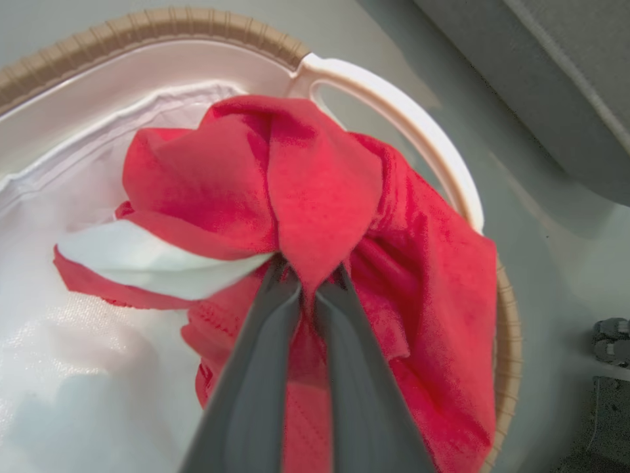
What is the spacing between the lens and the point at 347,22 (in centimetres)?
34.1

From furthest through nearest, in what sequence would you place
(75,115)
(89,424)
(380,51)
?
(380,51), (89,424), (75,115)

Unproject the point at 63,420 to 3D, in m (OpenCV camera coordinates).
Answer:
(-0.138, 0.102, 0.166)

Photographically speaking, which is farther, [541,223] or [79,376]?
[541,223]

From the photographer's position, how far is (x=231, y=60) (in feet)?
0.471

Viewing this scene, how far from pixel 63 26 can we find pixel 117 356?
0.899 ft

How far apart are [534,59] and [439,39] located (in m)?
0.141

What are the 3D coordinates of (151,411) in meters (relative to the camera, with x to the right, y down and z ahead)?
(-0.096, 0.104, 0.185)

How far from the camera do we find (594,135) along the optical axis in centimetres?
28.7

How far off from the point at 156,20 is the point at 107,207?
9.4cm

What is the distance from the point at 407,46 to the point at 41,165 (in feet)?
1.231

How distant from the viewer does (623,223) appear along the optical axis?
1.419 ft

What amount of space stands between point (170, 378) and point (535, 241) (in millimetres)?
400

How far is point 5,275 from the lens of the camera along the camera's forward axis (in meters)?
0.140

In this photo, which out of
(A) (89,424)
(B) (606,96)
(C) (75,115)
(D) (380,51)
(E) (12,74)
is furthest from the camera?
(D) (380,51)

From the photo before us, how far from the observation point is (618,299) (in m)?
0.407

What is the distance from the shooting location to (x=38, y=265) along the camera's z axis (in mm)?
153

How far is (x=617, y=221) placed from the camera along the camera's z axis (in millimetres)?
430

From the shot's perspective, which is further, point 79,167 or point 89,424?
point 89,424

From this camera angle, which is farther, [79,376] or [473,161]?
[473,161]

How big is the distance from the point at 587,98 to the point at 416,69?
16.6 centimetres

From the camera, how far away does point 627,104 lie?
0.811 ft

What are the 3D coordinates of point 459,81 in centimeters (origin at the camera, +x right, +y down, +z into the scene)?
(17.2, -18.4, 38.0)
